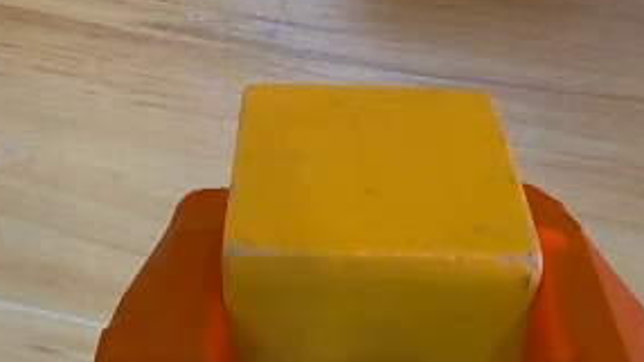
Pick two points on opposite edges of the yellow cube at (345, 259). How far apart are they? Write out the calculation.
True size ≈ 4.1 cm
Opposite edges: (224, 259), (541, 259)
Size in pixels = 541 − 224 = 317 px
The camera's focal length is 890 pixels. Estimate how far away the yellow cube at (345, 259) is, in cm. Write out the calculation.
Depth = focal length × true size / size in pixels = 890 × 4.1 / 317 = 11.5 cm
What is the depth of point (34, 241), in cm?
25.6
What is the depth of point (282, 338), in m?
0.12
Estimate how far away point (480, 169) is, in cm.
12.7
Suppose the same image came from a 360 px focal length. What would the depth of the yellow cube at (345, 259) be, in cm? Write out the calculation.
Depth = focal length × true size / size in pixels = 360 × 4.1 / 317 = 4.7 cm
